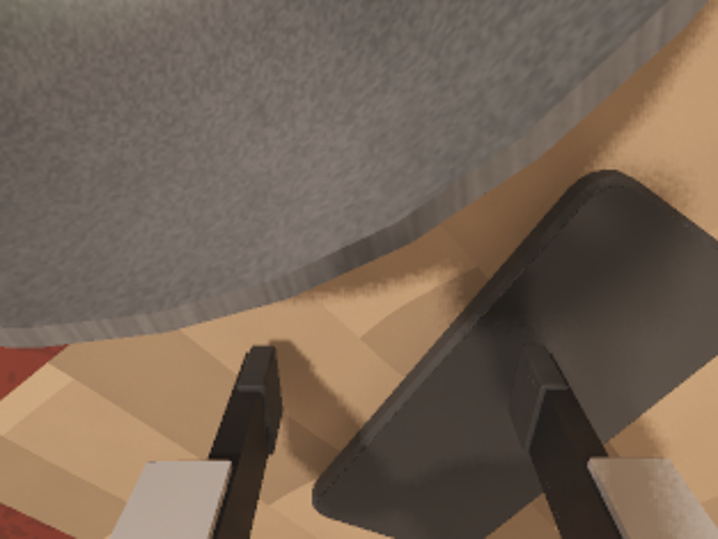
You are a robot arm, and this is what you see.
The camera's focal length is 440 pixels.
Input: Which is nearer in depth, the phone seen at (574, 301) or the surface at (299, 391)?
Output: phone seen at (574, 301)
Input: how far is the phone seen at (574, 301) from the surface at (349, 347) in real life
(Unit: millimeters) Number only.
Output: 65
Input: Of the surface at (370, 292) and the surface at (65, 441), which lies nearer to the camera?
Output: surface at (370, 292)
